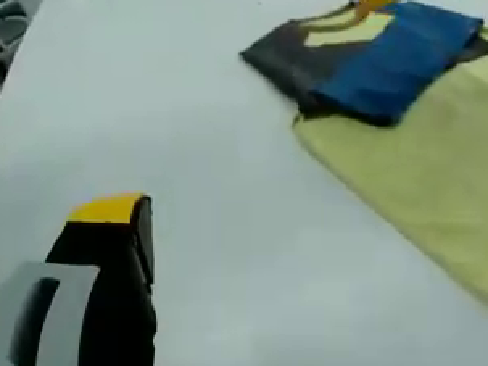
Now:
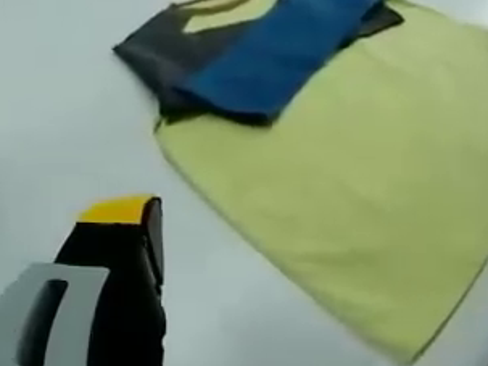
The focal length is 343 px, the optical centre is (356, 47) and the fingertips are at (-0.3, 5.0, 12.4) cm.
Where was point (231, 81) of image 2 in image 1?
[356, 89]
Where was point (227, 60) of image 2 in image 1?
[351, 72]
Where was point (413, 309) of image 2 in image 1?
out of view
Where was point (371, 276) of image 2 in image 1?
[474, 244]
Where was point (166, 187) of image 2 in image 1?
[304, 170]
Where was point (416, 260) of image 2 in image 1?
out of view
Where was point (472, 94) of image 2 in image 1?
out of view
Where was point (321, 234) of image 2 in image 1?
[435, 211]
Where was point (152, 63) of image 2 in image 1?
[284, 70]
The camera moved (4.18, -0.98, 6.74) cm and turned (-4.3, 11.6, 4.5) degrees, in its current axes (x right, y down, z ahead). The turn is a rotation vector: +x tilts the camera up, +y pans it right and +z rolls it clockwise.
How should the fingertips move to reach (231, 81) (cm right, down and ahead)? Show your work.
Same point in image 1: (356, 89)
Lens distortion: too large to triangulate
Depth by eye ≈ 28.7 cm
Right of the camera ≈ -11.0 cm
Down from the camera ≈ 3.0 cm
Offset = (right, down, depth) − fingertips = (-11.0, 3.0, 28.7) − (-0.3, 5.0, 12.4) = (-10.7, -2.0, 16.3) cm
If I closed now, would that point be between the fingertips? no
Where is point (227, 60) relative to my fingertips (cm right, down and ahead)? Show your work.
Same point in image 1: (351, 72)
Lens distortion: too large to triangulate
Depth by eye ≈ 31.6 cm
Right of the camera ≈ -12.5 cm
Down from the camera ≈ 1.3 cm
Offset = (right, down, depth) − fingertips = (-12.5, 1.3, 31.6) − (-0.3, 5.0, 12.4) = (-12.2, -3.7, 19.2) cm
If I closed now, would that point be between the fingertips? no
